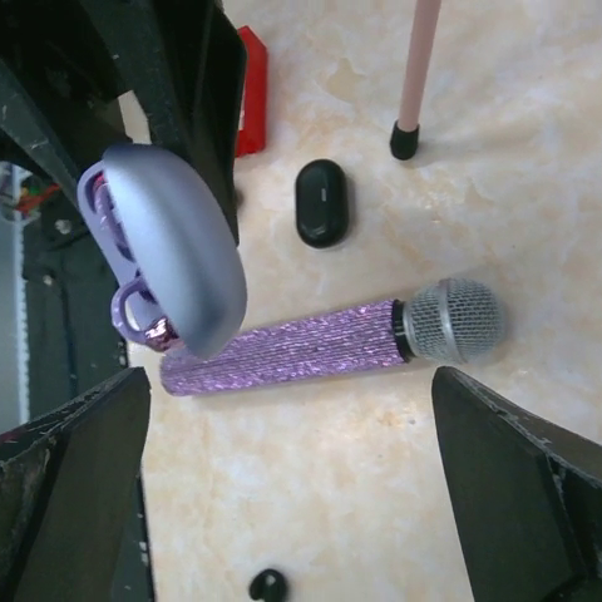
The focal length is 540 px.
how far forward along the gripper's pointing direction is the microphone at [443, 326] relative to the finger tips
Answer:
103 mm.
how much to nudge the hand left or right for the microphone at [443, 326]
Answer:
Right: 80 mm.
